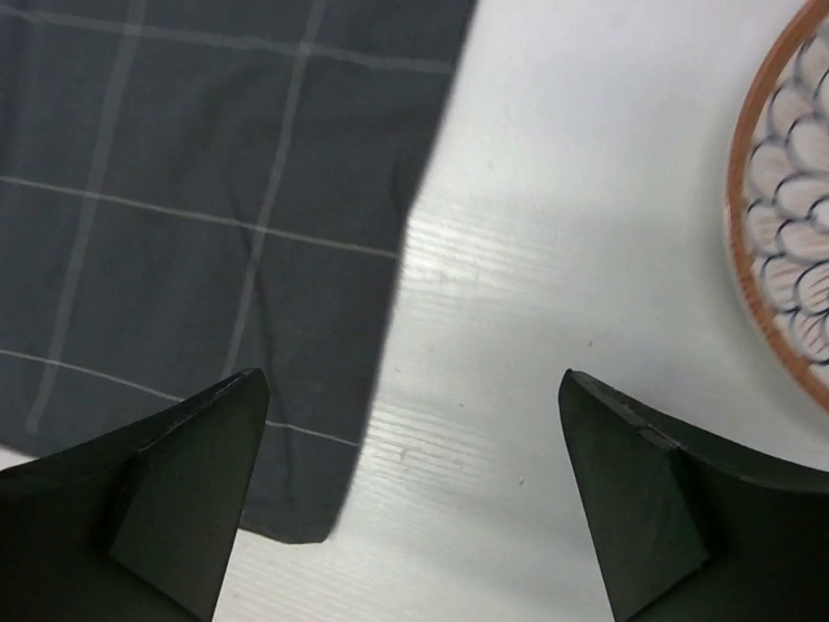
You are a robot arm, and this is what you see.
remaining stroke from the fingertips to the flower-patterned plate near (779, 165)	8.8 cm
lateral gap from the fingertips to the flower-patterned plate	14.1 cm to the right
